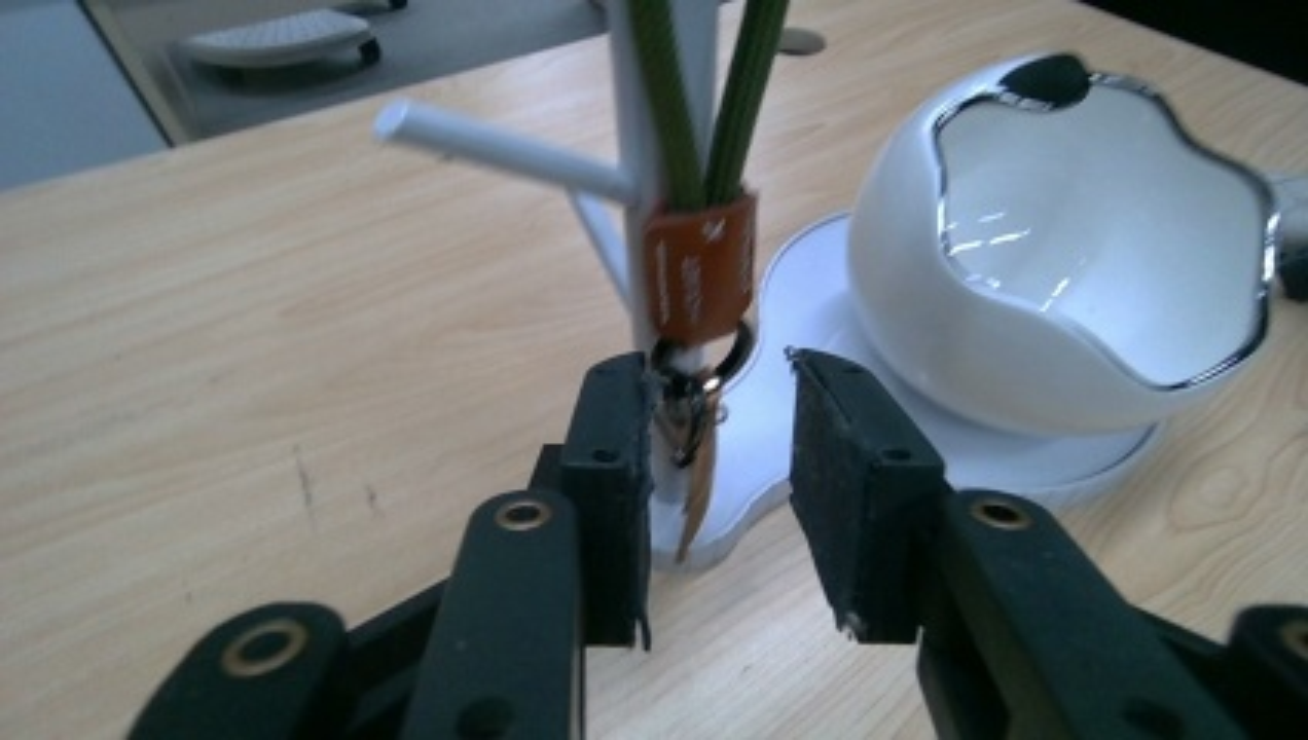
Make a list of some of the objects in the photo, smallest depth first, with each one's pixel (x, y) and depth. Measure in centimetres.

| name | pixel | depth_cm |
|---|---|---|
| white ceramic cup | [1041, 248] | 26.5 |
| white saucer | [803, 294] | 30.6 |

